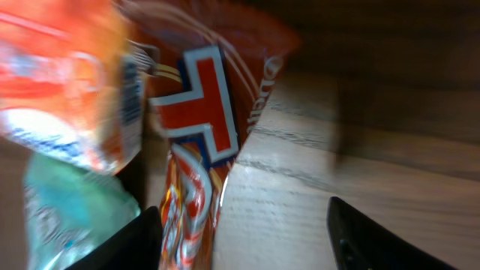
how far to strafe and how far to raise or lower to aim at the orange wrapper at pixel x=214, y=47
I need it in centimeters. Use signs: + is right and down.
-0.6, -6.5
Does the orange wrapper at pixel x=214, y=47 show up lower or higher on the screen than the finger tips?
higher
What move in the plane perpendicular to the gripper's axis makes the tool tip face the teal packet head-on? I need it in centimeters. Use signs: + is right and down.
-6.5, -0.2
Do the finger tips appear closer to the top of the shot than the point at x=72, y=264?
yes
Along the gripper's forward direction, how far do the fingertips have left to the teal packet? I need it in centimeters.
0.6
